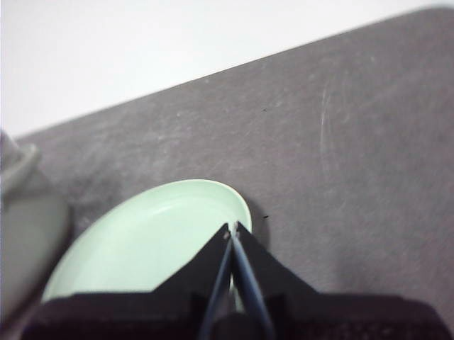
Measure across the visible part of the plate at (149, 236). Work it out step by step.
Real size ~ 20.2 cm
Edges: (44, 301), (233, 189)
Apparent size = sqrt((233 - 44)**2 + (301 - 189)**2) = 220 px
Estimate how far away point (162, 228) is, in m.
0.349
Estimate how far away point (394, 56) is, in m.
0.507
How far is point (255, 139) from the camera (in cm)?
44.6
